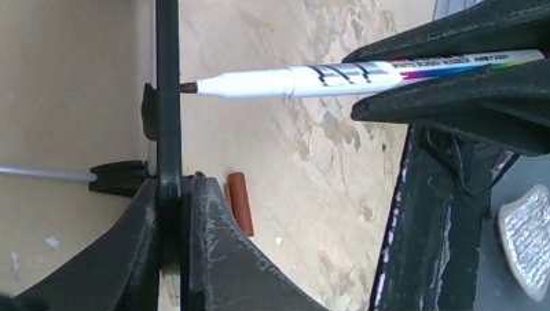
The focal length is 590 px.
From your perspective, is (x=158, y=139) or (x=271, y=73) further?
(x=271, y=73)

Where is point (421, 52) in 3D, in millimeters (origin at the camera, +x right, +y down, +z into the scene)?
(47, -34, 196)

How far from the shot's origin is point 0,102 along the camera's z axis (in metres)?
0.30

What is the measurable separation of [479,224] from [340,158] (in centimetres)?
18.5

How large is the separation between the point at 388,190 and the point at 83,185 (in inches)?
11.33

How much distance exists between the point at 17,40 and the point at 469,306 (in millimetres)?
430

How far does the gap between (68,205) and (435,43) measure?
0.701ft

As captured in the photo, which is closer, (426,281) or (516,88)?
(516,88)

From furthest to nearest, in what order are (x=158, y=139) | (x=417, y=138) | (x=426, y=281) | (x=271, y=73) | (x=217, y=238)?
1. (x=417, y=138)
2. (x=426, y=281)
3. (x=271, y=73)
4. (x=158, y=139)
5. (x=217, y=238)

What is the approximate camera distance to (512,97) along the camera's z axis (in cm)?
19.4

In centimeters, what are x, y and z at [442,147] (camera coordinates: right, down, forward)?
(16.0, -0.9, 59.2)

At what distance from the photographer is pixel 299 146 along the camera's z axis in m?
0.46

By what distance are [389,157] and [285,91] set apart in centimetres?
37.9

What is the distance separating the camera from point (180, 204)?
129mm

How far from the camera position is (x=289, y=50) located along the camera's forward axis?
19.25 inches

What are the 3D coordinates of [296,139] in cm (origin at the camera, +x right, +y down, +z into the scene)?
(1.5, -1.3, 46.2)

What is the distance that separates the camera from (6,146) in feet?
0.98

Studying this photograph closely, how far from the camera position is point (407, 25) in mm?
647

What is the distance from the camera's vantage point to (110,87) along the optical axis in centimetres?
35.4

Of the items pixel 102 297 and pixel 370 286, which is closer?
pixel 102 297

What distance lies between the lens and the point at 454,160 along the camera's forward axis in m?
0.60

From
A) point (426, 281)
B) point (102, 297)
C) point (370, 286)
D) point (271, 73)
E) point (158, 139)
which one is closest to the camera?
point (102, 297)
